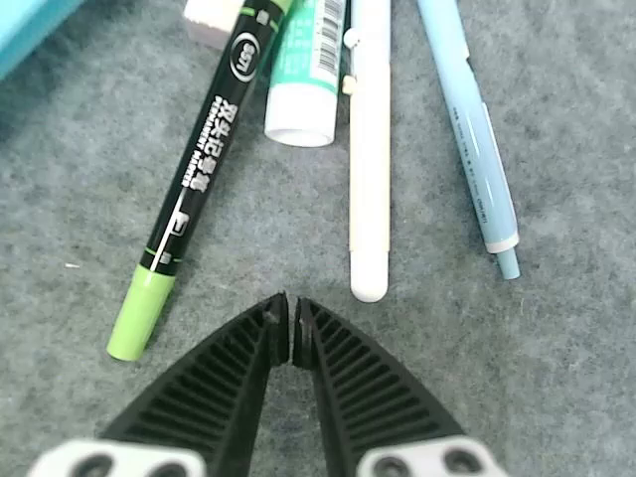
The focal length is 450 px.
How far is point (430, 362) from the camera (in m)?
0.141
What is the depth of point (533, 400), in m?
0.148
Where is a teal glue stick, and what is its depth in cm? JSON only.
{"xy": [303, 70], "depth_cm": 11.8}
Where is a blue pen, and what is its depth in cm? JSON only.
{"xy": [473, 139], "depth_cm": 14.1}
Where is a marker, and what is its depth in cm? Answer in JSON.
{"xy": [198, 190], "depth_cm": 11.5}
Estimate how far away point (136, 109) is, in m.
0.126
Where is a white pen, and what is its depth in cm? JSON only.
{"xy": [370, 150], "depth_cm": 12.9}
